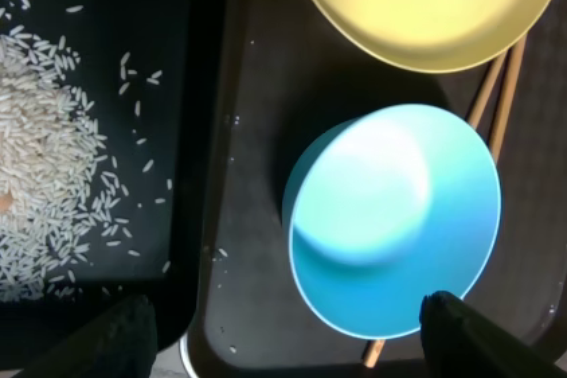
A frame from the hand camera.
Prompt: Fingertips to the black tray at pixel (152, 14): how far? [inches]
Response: around 6.3 inches

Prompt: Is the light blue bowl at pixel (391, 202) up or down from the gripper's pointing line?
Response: down

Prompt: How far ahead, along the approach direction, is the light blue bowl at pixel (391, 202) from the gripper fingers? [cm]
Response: around 15.4 centimeters

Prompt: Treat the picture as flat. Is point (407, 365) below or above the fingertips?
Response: below

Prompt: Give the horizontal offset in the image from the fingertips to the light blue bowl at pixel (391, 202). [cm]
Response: 6.4 centimeters to the right

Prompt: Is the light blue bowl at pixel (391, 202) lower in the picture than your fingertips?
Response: no

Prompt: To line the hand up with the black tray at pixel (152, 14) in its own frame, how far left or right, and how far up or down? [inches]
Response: 2.4 inches to the left, then 1.7 inches up

